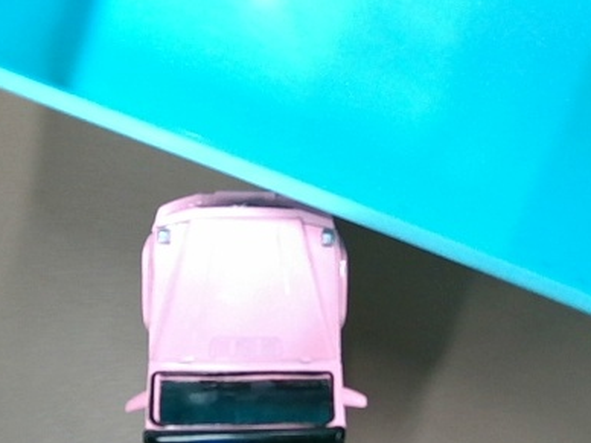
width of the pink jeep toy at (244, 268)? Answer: 5.2 centimetres
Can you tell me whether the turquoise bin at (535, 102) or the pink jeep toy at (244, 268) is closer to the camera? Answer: The pink jeep toy
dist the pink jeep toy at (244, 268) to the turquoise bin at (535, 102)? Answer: 15.6 centimetres
